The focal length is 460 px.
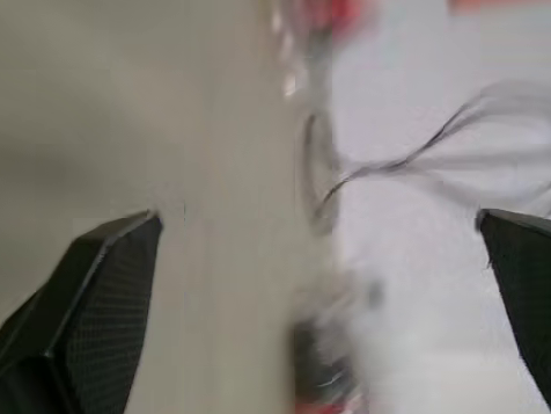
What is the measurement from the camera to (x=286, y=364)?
1.399ft

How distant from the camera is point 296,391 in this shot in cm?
42.6

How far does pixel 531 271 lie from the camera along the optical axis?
86 millimetres

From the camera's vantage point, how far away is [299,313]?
44.3cm

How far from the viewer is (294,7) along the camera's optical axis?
49.9 centimetres

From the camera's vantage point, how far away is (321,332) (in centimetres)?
43.4

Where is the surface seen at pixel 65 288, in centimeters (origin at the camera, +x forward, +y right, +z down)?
(6.5, -3.0, 1.2)

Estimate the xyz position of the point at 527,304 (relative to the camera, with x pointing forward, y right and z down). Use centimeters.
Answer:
(8.7, 4.7, 1.8)

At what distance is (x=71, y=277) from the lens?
0.067 meters

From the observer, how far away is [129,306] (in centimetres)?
8.0

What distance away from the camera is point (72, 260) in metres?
0.070

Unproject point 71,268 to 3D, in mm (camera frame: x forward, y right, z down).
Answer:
(69, -31, 9)

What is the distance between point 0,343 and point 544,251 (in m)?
0.087
